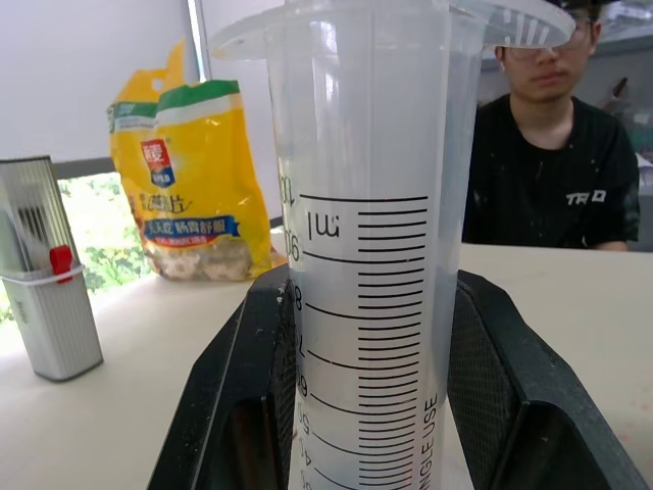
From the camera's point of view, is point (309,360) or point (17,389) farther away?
Point (17,389).
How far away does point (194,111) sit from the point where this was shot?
Approximately 0.467 m.
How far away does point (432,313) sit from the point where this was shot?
Approximately 0.075 m.
